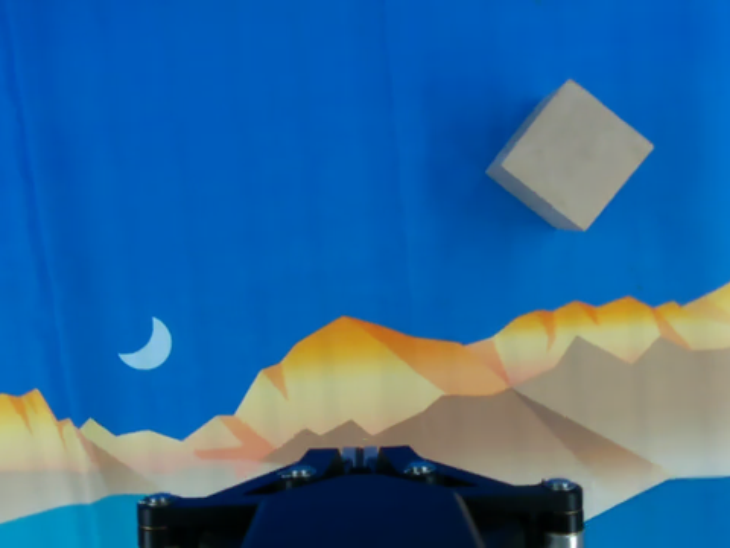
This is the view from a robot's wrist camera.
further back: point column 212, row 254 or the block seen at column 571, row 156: Point column 212, row 254.
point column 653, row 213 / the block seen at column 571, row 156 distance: 95 millimetres.
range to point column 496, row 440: 449 millimetres.
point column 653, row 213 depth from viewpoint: 434 millimetres.
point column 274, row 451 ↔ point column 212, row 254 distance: 136 millimetres.
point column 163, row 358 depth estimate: 453 millimetres.
